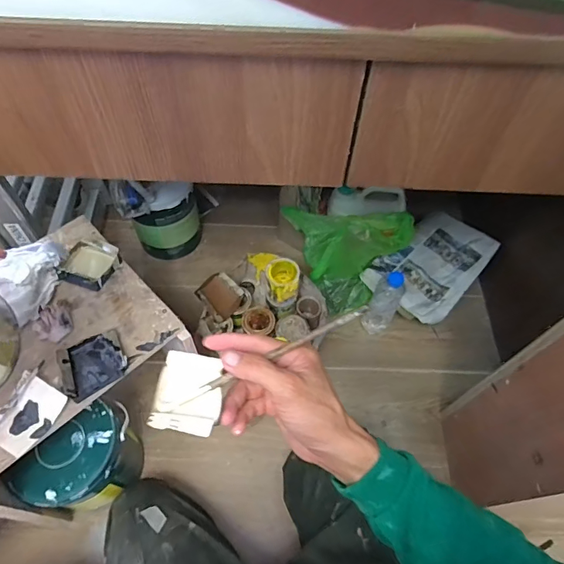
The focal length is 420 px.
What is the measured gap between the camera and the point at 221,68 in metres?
0.35

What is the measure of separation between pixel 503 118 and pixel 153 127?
12.97 inches

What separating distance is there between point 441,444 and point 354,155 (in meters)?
0.70

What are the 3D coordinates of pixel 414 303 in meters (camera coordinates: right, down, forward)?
(0.295, 0.049, 0.946)

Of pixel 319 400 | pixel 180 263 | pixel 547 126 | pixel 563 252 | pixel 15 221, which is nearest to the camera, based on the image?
pixel 319 400

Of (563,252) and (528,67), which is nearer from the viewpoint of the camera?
(528,67)

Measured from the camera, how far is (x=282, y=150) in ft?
1.40

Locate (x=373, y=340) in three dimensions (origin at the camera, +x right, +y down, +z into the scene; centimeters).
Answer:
(21.9, 14.1, 101.6)

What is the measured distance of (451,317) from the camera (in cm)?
99.0

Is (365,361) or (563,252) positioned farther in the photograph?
(365,361)

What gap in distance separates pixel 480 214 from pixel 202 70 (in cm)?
80.7

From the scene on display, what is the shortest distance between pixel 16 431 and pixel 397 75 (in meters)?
0.62

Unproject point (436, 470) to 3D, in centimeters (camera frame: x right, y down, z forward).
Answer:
(31.7, 38.6, 86.9)

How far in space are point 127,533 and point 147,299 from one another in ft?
1.18

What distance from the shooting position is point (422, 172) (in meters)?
0.45

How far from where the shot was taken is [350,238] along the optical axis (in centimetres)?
89.5

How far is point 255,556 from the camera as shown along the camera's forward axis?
0.77 meters

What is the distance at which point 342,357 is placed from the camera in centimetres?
102.4

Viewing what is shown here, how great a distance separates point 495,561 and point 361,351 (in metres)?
0.68

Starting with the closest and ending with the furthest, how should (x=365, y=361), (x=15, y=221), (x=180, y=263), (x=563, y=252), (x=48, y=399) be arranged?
(x=48, y=399) → (x=15, y=221) → (x=563, y=252) → (x=365, y=361) → (x=180, y=263)

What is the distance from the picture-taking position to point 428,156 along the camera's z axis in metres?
0.43

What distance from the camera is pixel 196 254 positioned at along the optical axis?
1.12 metres

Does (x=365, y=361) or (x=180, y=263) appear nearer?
(x=365, y=361)
